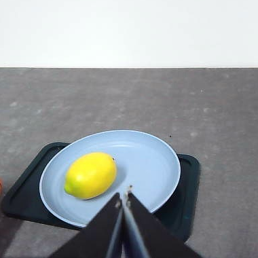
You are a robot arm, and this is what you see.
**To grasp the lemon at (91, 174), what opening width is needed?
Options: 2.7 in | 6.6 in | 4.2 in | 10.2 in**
2.7 in

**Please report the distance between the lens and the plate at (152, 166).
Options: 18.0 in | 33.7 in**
18.0 in

